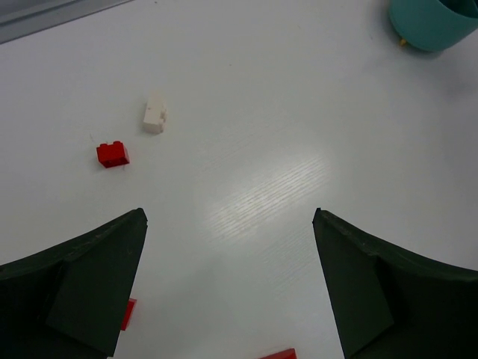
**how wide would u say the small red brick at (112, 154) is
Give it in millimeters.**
Around 34 mm.

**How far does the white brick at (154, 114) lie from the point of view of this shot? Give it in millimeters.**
Around 378 mm.

